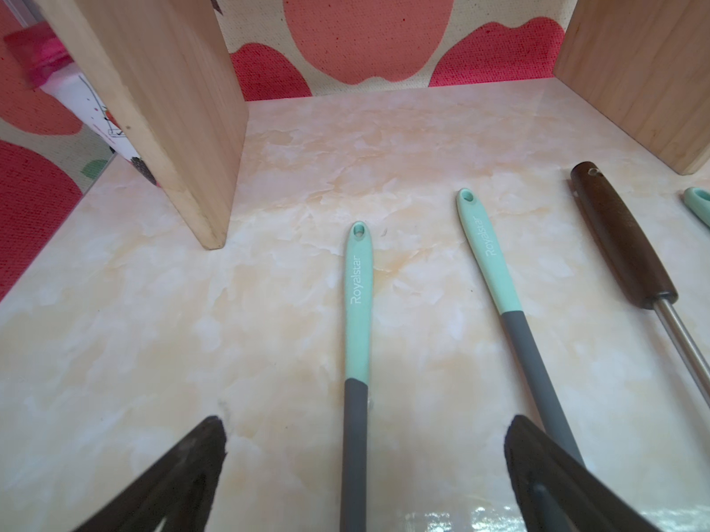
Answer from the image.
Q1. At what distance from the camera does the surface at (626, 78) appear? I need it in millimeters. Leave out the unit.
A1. 265

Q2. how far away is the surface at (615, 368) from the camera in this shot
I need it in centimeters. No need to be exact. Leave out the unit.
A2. 15

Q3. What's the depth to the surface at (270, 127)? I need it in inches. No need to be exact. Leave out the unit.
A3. 13

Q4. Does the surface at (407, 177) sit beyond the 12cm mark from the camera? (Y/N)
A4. Y

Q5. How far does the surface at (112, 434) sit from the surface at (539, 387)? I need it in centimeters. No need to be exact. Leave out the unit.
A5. 21

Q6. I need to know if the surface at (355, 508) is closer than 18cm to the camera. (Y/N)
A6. Y

